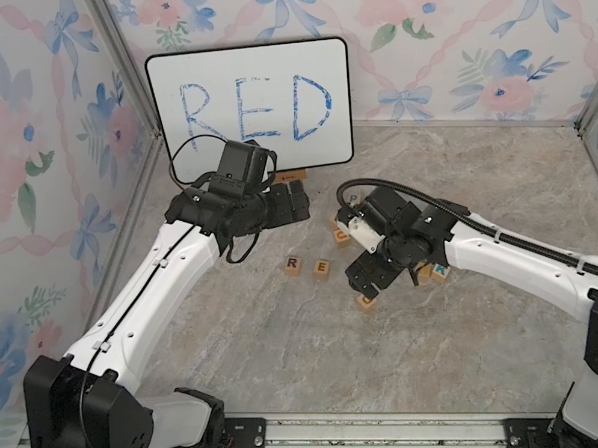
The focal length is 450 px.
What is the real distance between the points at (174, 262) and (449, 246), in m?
0.330
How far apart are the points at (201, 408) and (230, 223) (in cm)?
29.8
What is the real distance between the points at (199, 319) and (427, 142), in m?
0.704
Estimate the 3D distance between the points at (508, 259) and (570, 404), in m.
0.276
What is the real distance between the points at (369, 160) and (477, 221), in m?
0.596
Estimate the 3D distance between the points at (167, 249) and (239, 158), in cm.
15.5
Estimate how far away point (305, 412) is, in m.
0.792
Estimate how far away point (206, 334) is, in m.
0.878
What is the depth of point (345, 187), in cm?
67.2
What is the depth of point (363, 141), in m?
1.212
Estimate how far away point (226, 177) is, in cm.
60.1
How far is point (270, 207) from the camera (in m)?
0.697
